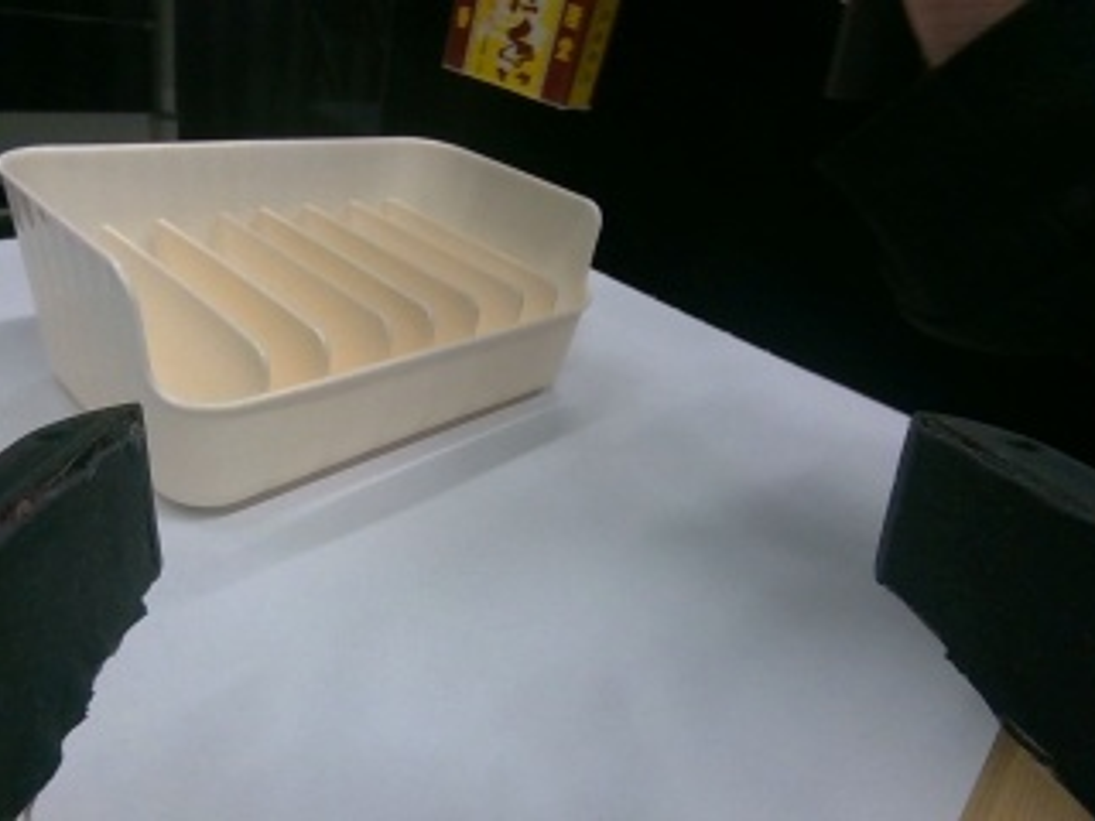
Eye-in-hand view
Measured from the camera, the cream plastic tray is 11.9 inches away.
The cream plastic tray is roughly 8.9 inches across.
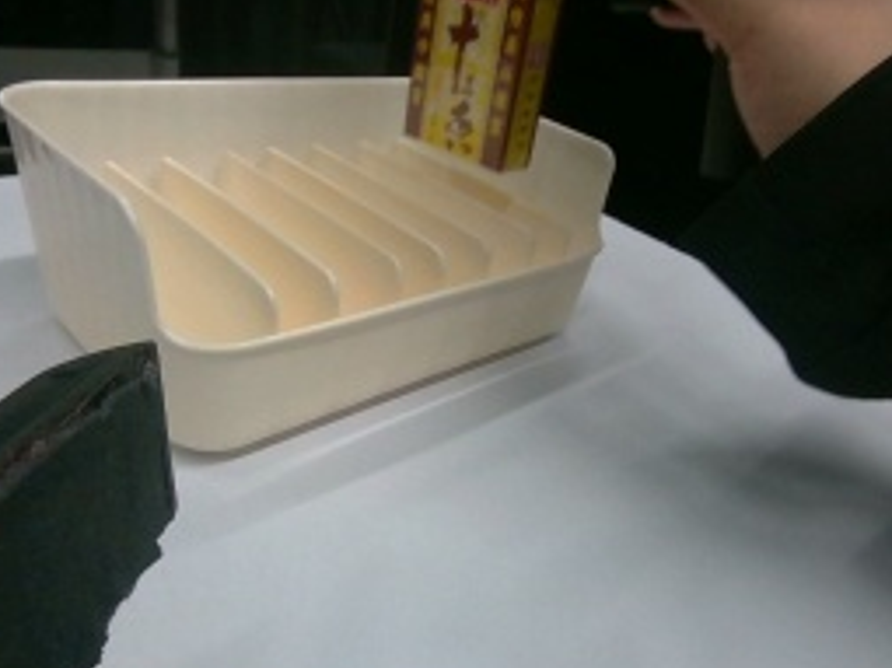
Measured from the camera, the cream plastic tray is 11.0 inches away.
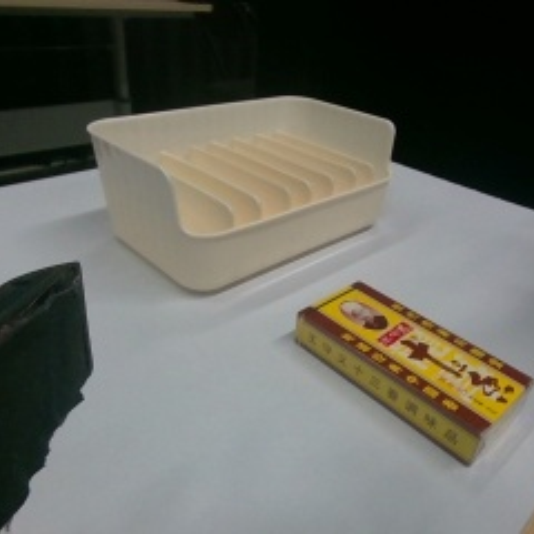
Measured from the camera, the box @ [434, 377] is 9.8 inches away.
